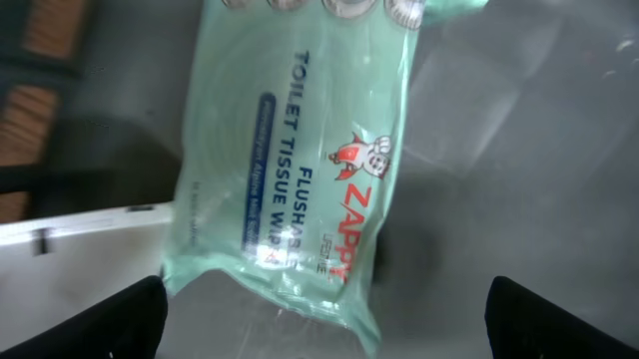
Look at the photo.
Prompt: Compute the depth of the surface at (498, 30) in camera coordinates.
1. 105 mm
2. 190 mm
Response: 1

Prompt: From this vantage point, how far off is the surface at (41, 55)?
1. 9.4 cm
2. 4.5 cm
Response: 1

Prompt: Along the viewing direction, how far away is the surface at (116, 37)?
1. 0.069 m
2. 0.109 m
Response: 2

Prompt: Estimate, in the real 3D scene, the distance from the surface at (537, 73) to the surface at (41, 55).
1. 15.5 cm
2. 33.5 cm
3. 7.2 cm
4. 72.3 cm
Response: 1

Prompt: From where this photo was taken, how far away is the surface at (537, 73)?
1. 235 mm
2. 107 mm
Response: 2

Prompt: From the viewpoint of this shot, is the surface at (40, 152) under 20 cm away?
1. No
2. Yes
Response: 2

